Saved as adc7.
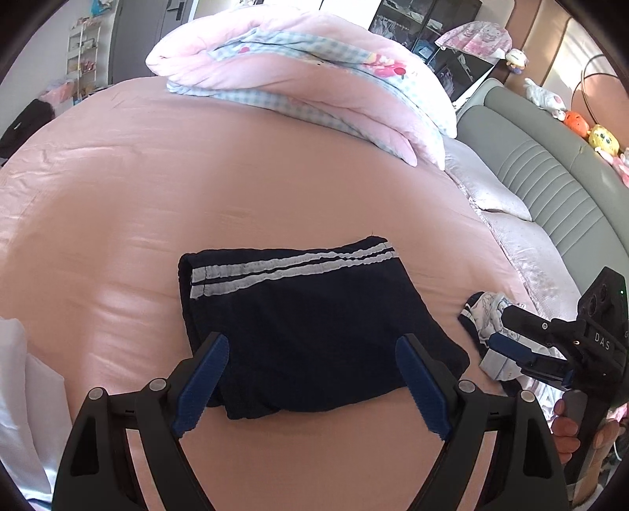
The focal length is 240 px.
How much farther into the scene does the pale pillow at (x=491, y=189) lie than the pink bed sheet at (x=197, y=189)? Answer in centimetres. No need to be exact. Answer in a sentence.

Depth-wise, the pale pillow at (x=491, y=189) exceeds the pink bed sheet at (x=197, y=189) by 37 centimeters.

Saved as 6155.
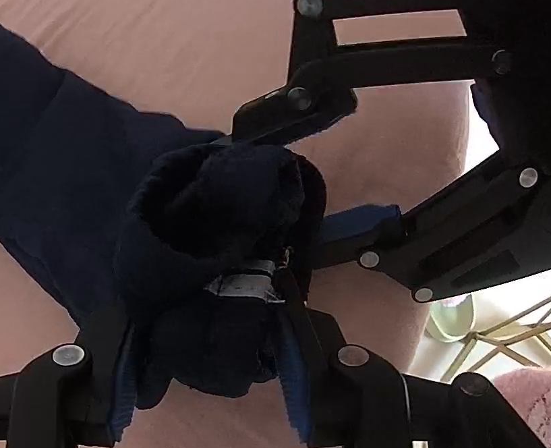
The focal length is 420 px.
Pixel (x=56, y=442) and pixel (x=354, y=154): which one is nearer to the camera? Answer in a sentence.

Between pixel (x=354, y=154) and pixel (x=56, y=442), the nearer to the camera turns out to be pixel (x=56, y=442).

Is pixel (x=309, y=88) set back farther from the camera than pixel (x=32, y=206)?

no

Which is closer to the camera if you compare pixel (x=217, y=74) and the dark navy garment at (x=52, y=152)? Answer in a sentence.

From the camera's viewpoint, the closer of pixel (x=217, y=74) and the dark navy garment at (x=52, y=152) is the dark navy garment at (x=52, y=152).

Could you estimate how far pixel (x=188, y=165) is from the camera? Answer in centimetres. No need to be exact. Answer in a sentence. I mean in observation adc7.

The camera is separated from pixel (x=188, y=165) by 32 centimeters.

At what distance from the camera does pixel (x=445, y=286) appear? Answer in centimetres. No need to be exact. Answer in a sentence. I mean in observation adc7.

Relative to the camera, pixel (x=445, y=286) sits at a depth of 33 centimeters.

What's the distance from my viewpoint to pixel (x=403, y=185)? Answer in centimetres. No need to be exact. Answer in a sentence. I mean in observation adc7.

The distance between the lens and pixel (x=403, y=185) is 50 centimeters.

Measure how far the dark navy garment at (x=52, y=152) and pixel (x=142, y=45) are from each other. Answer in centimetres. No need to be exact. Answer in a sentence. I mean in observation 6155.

The distance from the dark navy garment at (x=52, y=152) to pixel (x=142, y=45) is 9 centimeters.

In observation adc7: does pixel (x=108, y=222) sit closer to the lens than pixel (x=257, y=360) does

no

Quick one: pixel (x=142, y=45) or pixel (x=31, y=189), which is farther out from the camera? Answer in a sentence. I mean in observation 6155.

Seen from the camera, of pixel (x=31, y=189) and pixel (x=142, y=45) the further one is pixel (x=142, y=45).

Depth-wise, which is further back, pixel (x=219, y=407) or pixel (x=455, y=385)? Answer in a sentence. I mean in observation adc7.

Of the two, pixel (x=219, y=407) and pixel (x=455, y=385), the farther is pixel (x=219, y=407).

